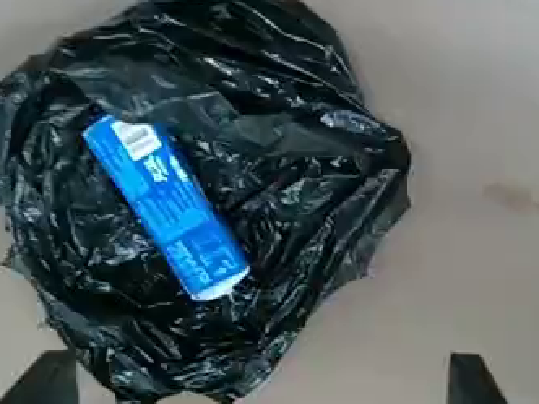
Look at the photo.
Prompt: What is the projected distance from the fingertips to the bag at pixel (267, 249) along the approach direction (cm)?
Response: 43.8 cm.

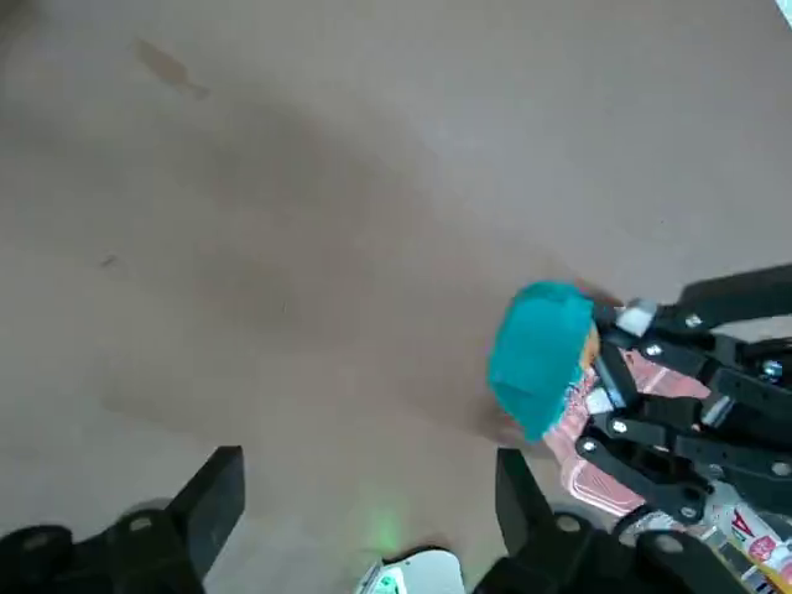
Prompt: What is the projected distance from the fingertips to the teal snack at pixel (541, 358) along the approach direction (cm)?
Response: 8.1 cm.

